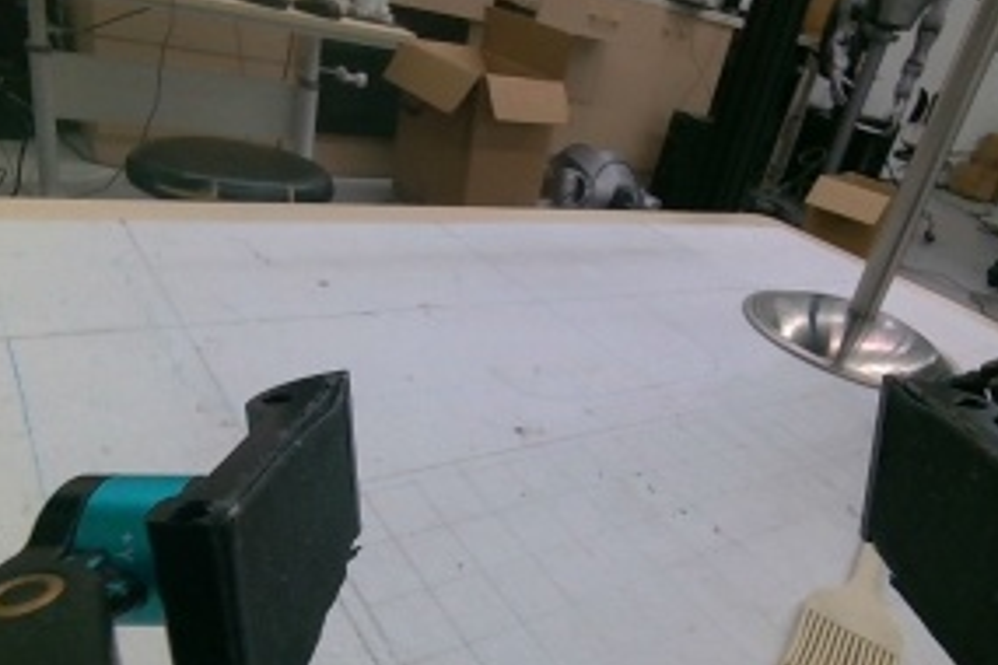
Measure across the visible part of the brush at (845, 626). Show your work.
Real size ~ 3.4 cm
Opposite edges: (804, 612), (900, 646)
Apparent size = sqrt((900 - 804)**2 + (646 - 612)**2) = 102 px
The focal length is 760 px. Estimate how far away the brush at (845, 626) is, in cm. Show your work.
Depth = focal length * real size / apparent size = 760 * 3.4 / 102 = 25.3 cm
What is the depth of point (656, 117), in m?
3.314
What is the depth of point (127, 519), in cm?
7.4
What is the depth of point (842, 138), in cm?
343.6
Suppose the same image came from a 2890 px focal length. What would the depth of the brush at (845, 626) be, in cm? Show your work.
Depth = focal length * real size / apparent size = 2890 * 3.4 / 102 = 96.3 cm
